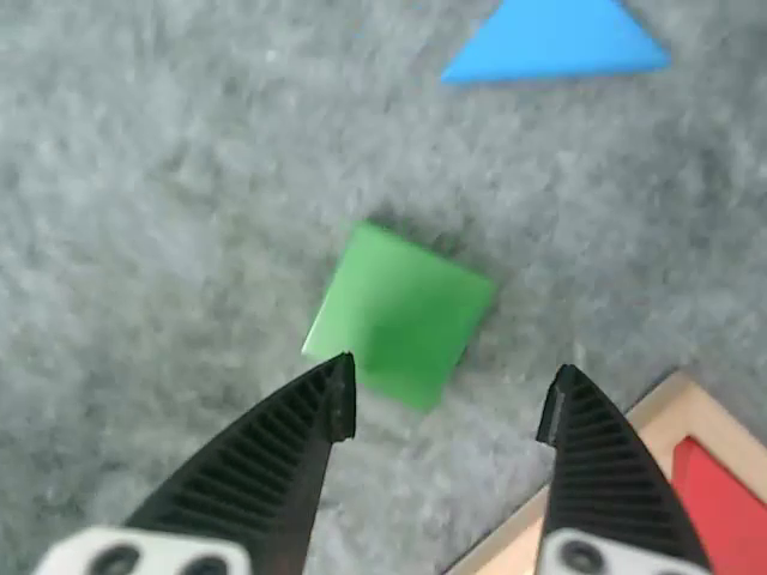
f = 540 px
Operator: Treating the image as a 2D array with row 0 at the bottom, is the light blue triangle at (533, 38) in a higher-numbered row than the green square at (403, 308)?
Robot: yes
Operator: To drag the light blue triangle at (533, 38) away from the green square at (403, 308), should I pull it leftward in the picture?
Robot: no
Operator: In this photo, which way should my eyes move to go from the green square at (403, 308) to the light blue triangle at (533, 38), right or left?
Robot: right
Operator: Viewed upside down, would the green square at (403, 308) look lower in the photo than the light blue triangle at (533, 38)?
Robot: no
